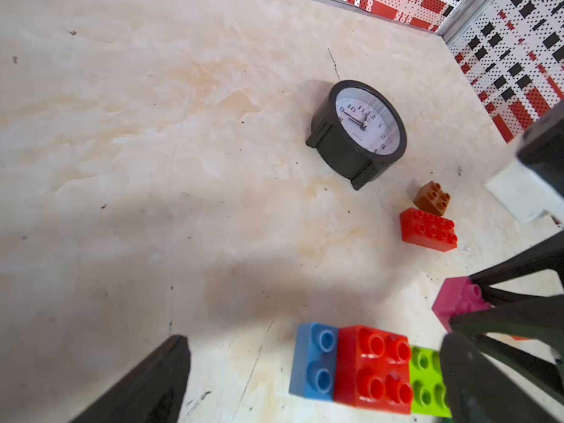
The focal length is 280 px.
the red block near <373, 353> from gripper fingertips	54 mm.
